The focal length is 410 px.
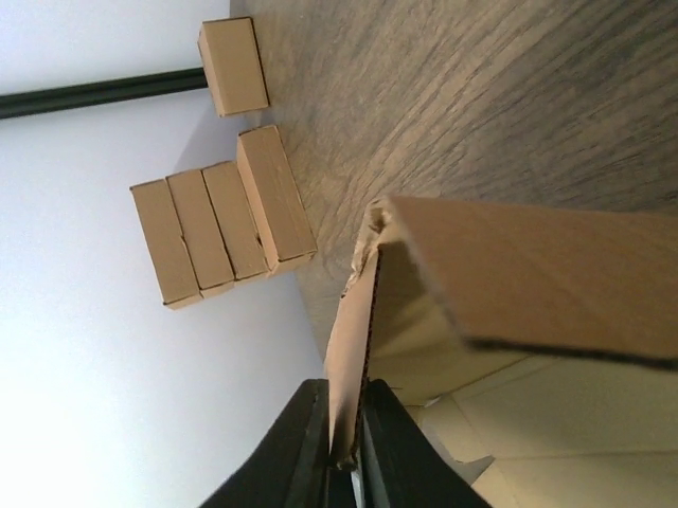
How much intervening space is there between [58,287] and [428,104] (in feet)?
2.321

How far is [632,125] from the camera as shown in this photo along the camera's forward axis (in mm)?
132

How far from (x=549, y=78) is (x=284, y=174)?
421mm

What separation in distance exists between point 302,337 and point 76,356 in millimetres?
380

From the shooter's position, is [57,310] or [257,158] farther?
[57,310]

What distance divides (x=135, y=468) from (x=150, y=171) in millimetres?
513

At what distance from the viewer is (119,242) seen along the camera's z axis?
28.56 inches

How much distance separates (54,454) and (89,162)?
49.1 cm

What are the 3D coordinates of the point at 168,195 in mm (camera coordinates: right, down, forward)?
(-249, -87, 609)

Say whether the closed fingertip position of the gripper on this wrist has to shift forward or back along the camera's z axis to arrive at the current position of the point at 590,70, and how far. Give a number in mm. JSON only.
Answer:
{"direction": "forward", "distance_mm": 45}

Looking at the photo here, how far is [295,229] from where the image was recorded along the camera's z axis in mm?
537

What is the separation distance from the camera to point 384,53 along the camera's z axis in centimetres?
25.9

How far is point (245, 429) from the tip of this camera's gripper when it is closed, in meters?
0.710

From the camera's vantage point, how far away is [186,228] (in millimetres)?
607

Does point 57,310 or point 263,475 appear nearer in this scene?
point 263,475

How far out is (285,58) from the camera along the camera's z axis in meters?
0.445

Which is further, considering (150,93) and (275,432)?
(150,93)

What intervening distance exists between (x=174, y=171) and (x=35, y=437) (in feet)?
1.614

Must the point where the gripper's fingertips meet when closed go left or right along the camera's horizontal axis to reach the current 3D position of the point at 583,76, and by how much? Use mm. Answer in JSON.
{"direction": "right", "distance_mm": 85}

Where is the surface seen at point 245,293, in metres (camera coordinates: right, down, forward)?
(-0.170, 0.074, 0.766)

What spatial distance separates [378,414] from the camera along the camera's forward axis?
7.4 cm

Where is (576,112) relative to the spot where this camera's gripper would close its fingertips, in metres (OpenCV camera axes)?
(0.086, -0.086, 0.054)

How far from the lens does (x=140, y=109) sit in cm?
77.4

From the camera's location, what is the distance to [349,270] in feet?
1.461

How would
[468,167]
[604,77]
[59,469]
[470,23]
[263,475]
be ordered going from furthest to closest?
[59,469] > [468,167] > [470,23] > [604,77] > [263,475]

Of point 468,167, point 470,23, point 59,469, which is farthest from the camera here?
point 59,469

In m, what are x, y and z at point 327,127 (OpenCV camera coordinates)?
(-0.008, -0.118, 0.385)
